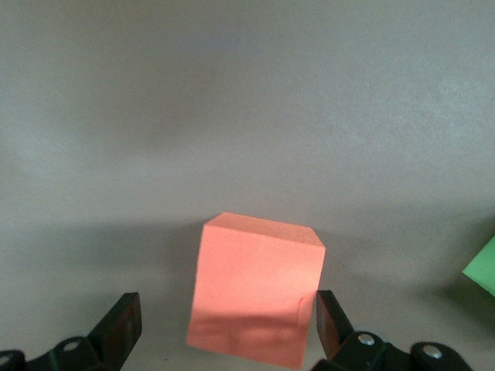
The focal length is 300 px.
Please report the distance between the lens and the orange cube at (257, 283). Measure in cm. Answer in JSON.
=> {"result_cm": 14.7}
